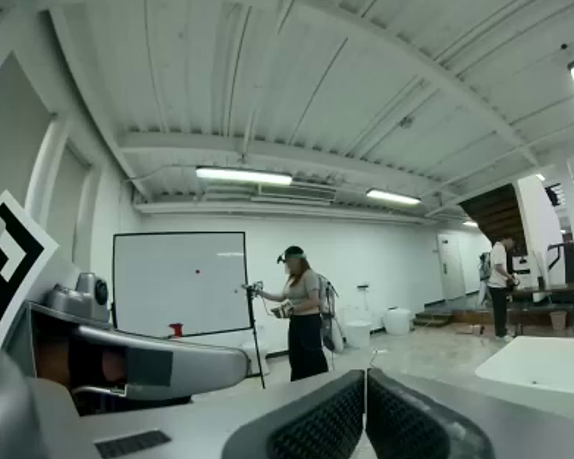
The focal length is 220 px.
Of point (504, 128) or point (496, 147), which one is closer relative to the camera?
point (504, 128)

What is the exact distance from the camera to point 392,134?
8.470 feet

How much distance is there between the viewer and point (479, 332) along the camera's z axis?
8.281 ft

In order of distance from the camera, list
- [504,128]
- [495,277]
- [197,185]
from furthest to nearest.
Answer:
[197,185] → [495,277] → [504,128]

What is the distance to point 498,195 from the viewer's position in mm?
3370

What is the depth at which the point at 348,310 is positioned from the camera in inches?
160.71

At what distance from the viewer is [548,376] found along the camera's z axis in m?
0.57

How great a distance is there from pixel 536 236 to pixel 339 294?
409.5cm

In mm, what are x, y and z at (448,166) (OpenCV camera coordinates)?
(2635, -1194, 3104)

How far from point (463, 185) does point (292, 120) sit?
12.100ft

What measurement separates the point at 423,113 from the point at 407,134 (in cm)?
40.4

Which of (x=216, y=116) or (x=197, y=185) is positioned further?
(x=197, y=185)

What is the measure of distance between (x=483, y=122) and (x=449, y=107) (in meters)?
0.62

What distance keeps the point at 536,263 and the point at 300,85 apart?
177.59 inches

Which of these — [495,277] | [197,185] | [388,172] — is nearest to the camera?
[495,277]

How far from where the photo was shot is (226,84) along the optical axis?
6.739 feet

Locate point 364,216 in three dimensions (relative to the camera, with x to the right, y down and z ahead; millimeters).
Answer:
(1550, -297, 4360)

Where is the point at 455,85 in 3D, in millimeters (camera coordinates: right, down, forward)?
(1429, -1442, 1540)

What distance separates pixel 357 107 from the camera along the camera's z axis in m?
2.25

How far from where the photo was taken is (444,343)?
8.250 ft

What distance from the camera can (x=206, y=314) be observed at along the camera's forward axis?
2.92 m

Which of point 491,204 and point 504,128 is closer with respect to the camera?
point 504,128

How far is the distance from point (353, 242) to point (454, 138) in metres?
2.79
